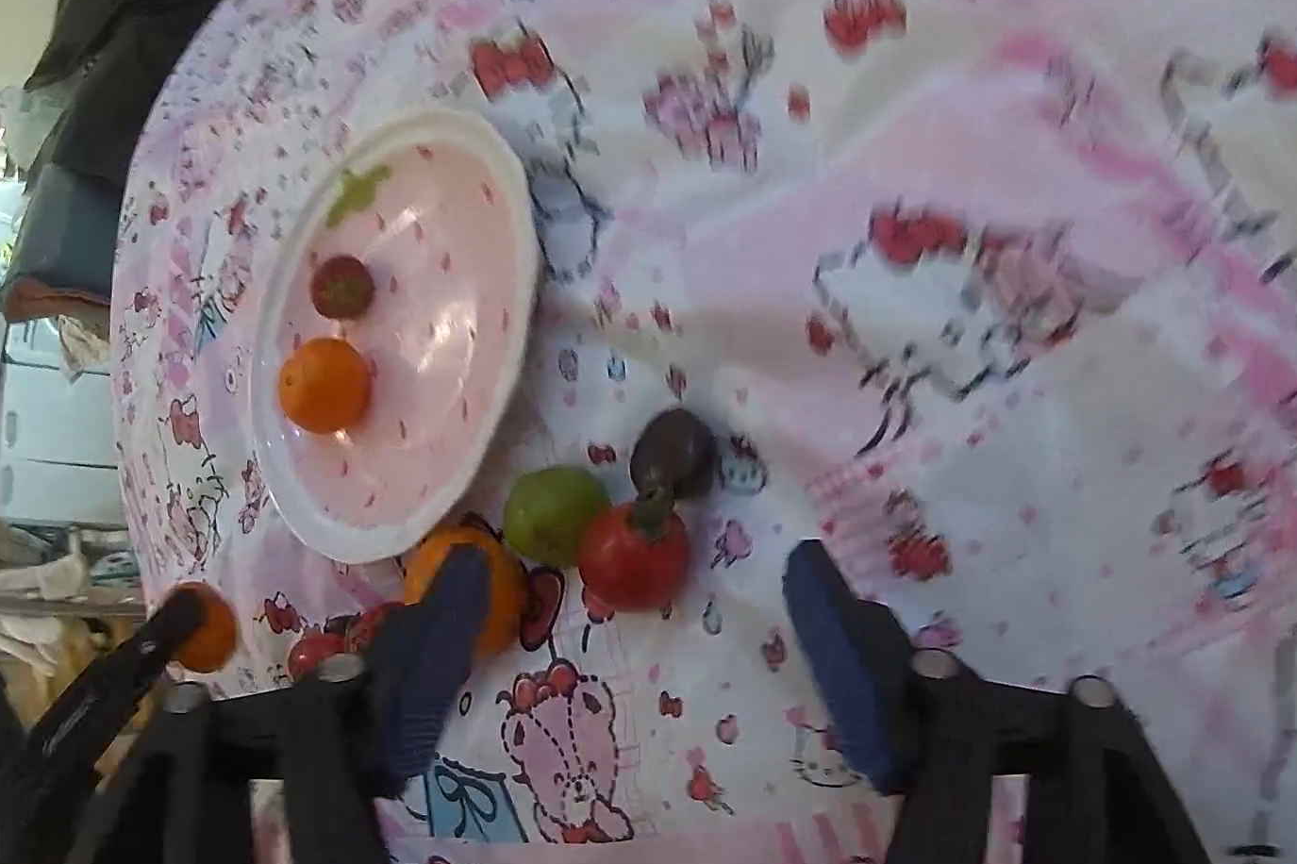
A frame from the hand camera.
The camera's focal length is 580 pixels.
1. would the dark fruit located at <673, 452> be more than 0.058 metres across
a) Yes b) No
b
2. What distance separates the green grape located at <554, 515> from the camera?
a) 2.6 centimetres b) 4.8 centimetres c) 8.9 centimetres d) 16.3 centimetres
d
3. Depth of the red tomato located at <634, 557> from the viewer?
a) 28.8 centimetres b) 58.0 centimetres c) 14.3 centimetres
c
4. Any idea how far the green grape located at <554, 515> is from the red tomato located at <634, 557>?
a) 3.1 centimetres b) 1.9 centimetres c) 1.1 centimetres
a
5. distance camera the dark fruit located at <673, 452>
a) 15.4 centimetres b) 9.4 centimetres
a
